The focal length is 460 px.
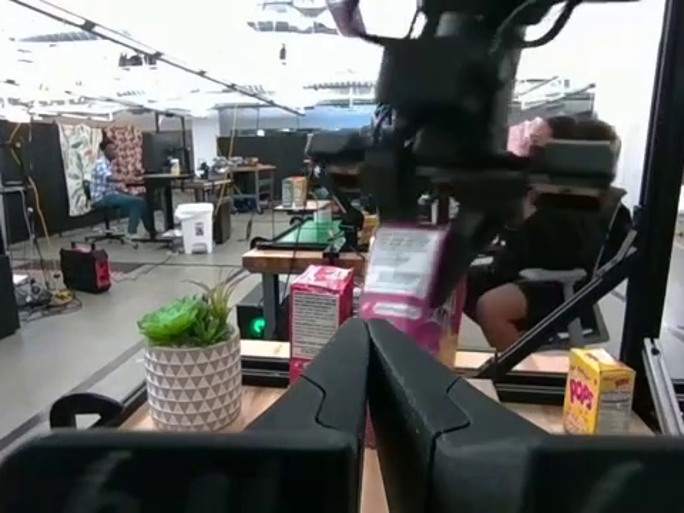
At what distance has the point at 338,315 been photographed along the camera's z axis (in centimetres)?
36.0

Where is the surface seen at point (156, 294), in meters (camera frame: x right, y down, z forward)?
(-1.817, 0.369, 4.447)

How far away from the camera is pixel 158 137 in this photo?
5623mm

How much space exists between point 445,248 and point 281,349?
670 millimetres

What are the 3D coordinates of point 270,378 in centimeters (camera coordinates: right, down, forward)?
(-12.1, 20.5, 77.3)

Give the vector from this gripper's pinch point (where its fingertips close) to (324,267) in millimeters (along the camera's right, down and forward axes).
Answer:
(-23, -10, 305)

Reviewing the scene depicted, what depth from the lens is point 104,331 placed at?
3.477m

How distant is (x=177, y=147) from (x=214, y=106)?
69.7 cm

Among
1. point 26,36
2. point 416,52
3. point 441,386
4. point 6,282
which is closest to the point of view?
point 441,386

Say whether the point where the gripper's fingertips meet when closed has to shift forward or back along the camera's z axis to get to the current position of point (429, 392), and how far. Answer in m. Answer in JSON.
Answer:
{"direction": "back", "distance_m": 0.041}

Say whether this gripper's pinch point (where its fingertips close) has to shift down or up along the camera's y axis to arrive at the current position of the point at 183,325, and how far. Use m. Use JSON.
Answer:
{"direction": "down", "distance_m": 0.075}

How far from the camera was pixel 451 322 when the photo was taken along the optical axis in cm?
29.1

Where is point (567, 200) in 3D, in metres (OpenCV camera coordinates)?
(0.133, -0.033, 0.275)

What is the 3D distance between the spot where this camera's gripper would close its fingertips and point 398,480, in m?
0.037

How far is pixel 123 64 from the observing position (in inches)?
202.83

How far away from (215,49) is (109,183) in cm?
204.5

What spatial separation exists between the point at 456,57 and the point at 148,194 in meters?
6.253

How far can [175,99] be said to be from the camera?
5455mm

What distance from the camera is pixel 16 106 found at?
194.59 inches

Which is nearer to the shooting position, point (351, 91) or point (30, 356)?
point (30, 356)

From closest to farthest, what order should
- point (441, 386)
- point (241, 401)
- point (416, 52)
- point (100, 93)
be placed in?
point (441, 386), point (416, 52), point (241, 401), point (100, 93)

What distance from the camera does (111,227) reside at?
6298 mm

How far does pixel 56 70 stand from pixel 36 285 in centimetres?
247.4

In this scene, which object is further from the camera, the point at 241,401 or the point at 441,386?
the point at 241,401

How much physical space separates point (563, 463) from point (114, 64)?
242.46 inches

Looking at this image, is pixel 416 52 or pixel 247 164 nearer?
pixel 416 52

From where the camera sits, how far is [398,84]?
24.8 cm
